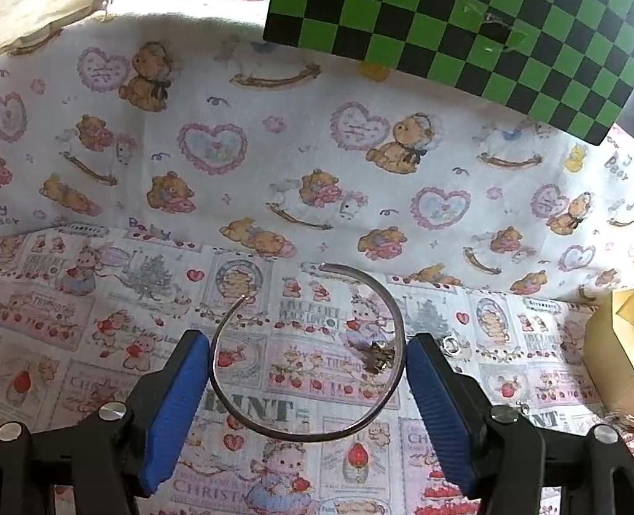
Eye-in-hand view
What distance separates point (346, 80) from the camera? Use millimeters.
157
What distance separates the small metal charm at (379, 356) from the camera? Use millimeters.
208
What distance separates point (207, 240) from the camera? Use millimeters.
232
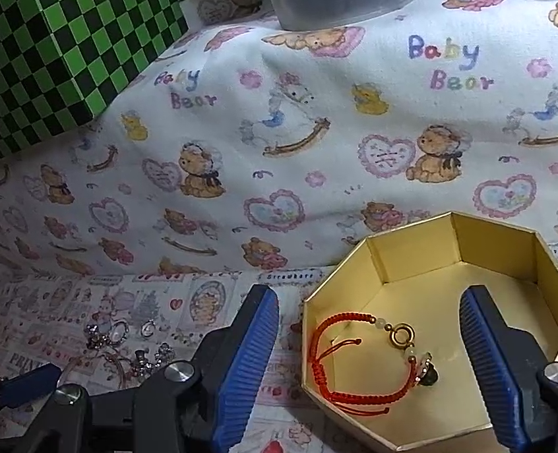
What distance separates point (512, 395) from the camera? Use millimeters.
66
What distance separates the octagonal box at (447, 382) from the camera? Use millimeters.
167
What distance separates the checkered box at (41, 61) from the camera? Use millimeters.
175
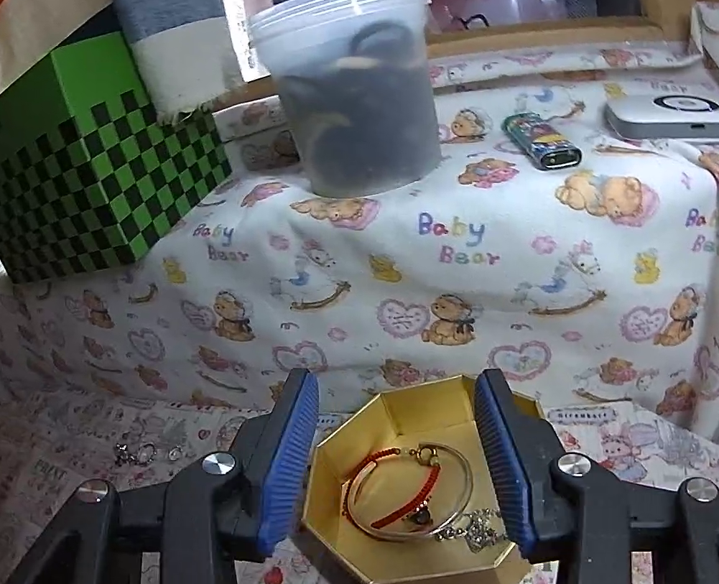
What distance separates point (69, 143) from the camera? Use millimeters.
193
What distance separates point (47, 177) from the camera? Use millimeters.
210
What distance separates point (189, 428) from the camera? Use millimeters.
311
